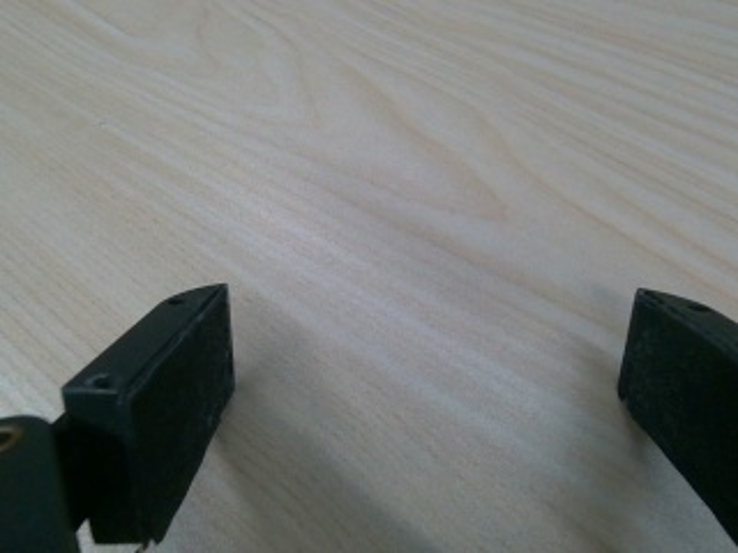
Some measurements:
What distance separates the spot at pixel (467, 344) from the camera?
~0.107 metres

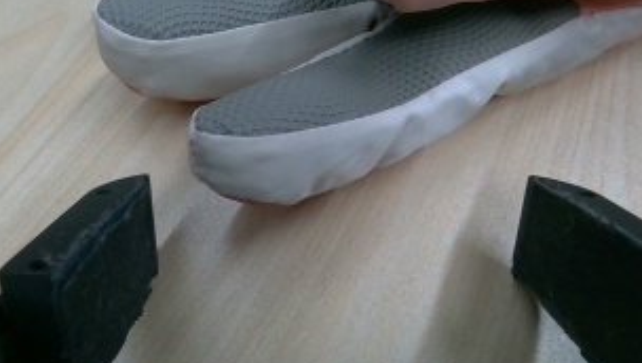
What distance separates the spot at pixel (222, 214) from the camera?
~0.108 metres

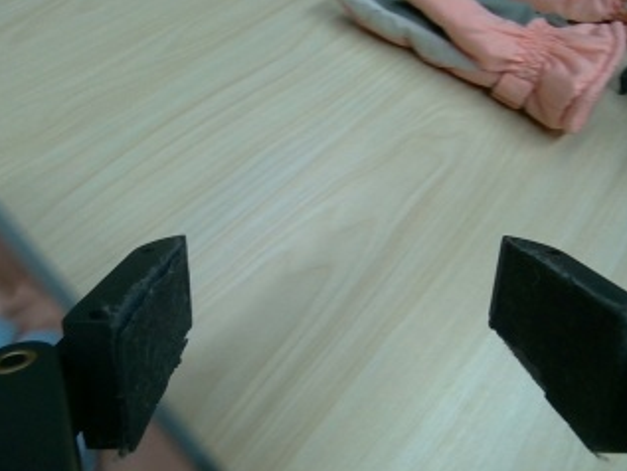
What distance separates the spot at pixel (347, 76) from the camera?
~0.307 metres

